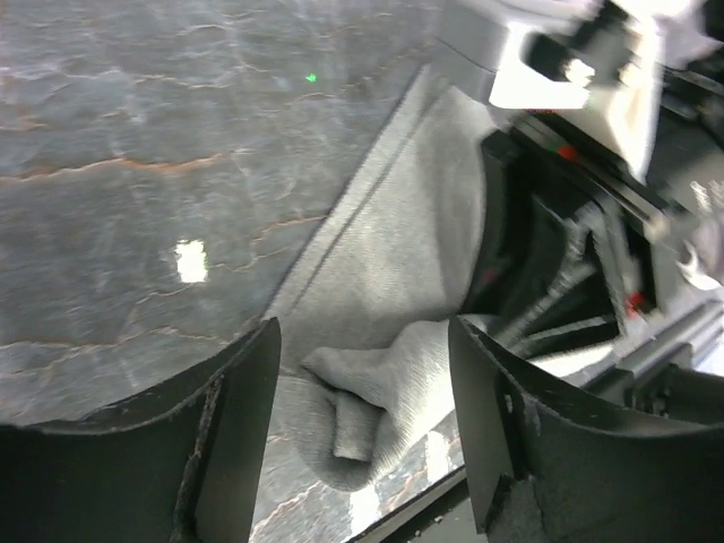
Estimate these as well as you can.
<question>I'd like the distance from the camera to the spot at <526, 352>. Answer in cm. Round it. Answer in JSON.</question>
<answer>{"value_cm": 22}</answer>
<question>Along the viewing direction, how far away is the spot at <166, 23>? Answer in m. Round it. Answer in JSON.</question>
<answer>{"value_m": 0.15}</answer>
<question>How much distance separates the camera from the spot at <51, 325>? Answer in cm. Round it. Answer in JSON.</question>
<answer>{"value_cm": 13}</answer>
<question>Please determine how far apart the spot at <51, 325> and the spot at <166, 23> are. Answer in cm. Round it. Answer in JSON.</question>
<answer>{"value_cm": 11}</answer>
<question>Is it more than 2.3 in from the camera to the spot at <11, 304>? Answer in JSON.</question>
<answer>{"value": true}</answer>
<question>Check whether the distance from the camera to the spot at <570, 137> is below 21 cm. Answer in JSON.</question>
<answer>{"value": true}</answer>
